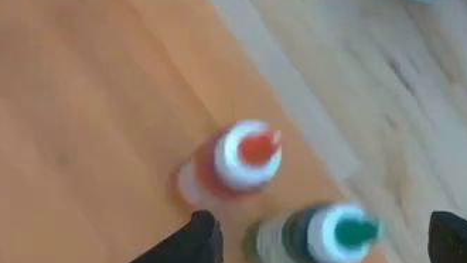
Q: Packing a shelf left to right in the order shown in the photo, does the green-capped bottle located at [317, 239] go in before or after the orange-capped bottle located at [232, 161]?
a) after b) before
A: a
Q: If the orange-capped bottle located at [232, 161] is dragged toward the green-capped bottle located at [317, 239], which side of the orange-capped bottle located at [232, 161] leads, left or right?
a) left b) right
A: b
